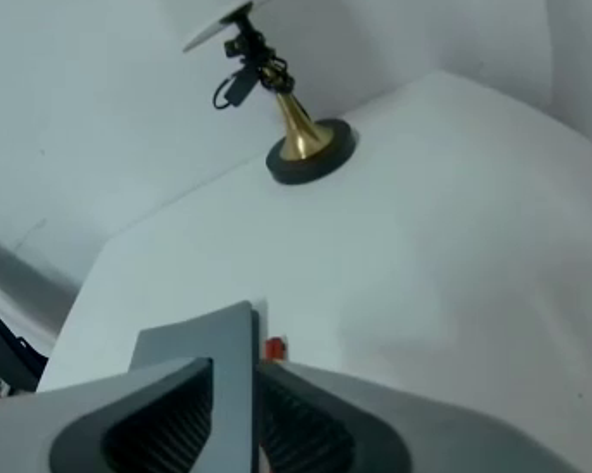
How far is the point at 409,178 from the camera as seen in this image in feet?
0.934

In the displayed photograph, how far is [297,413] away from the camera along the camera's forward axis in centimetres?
7.8

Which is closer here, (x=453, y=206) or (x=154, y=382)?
(x=154, y=382)

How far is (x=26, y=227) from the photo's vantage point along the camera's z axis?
19.13 inches

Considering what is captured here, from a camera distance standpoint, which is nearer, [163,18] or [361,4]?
[163,18]

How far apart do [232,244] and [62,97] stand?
0.435 metres

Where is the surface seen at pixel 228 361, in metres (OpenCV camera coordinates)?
(-0.054, 0.108, 0.206)

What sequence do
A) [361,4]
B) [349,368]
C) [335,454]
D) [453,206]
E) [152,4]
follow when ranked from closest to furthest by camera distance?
[335,454], [349,368], [453,206], [152,4], [361,4]

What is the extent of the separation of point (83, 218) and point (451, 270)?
0.711 m

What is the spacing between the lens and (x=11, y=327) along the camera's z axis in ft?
2.733

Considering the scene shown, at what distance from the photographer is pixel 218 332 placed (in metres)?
0.230

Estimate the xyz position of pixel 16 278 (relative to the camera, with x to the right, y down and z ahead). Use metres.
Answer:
(-1.005, 0.173, 0.611)

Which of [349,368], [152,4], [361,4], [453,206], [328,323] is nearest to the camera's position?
[349,368]

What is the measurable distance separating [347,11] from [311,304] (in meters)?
0.432

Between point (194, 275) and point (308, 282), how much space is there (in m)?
0.161

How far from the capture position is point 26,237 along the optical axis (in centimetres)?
50.7

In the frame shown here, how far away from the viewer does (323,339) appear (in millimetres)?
205

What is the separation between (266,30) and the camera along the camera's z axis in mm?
342

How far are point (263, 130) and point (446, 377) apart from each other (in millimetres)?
439

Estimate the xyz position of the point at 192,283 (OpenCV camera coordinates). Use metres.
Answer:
(-0.129, 0.062, 0.310)

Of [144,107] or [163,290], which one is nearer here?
[163,290]

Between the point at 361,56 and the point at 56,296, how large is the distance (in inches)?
45.44

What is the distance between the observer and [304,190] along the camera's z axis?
1.139 ft
